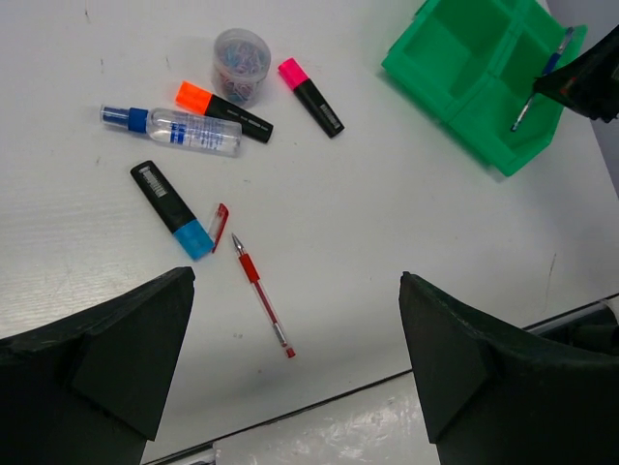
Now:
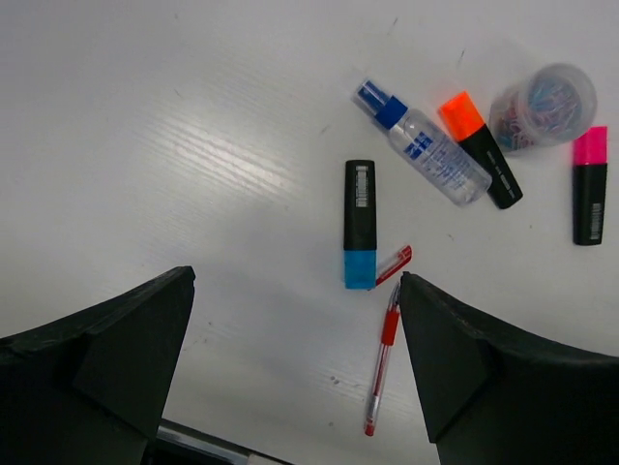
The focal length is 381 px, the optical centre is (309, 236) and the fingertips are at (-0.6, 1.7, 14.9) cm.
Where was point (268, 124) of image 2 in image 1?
[47, 180]
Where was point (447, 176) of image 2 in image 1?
[212, 143]
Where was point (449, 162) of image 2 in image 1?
[207, 132]
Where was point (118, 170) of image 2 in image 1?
out of view
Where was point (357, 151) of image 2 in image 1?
[134, 161]
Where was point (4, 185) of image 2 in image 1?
out of view
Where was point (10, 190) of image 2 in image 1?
out of view
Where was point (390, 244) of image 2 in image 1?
[205, 209]
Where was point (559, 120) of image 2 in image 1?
[252, 64]
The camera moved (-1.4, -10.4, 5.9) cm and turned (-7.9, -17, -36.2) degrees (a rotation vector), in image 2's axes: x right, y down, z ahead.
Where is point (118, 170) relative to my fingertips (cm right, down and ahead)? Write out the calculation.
Match in image 1: out of view, so can't triangulate
Depth by eye ≈ 28.9 cm
Right of the camera = (x − centre x) × depth / focal length = (118 − 309) × 28.9 / 381 = -14.5 cm
Down from the camera = (y − centre y) × depth / focal length = (170 − 236) × 28.9 / 381 = -5.0 cm
Offset = (right, down, depth) − fingertips = (-14.5, -5.0, 28.9) − (-0.6, 1.7, 14.9) = (-13.9, -6.7, 14.0) cm
Would the fingertips close on that exact spot? no
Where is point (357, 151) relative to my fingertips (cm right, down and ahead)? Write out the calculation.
Match in image 1: (134, 161)
Lens distortion: small
Without the rotation = (134, 161) rotated by (7.9, 17, 36.2) degrees = (336, 59)
Disparity in y = 59 − 151 = -92 px
Pixels from centre = 59 − 236 = -177 px
Depth = (focal length × move down − pixels from centre × move ahead) / disparity = (381 × (-10.4) − (-177) × 5.9) / (-92) = (-3962.4 − (-1044.3)) / (-92) = -2918.1 / (-92) = 31.7 cm
Right of the camera = (x − centre x) × depth / focal length = (357 − 309) × 31.7 / 381 = 4.0 cm
Down from the camera = (y − centre y) × depth / focal length = (151 − 236) × 31.7 / 381 = -7.1 cm
Offset = (right, down, depth) − fingertips = (4.0, -7.1, 31.7) − (-0.6, 1.7, 14.9) = (4.6, -8.8, 16.8) cm
Would the fingertips close on that exact spot? no
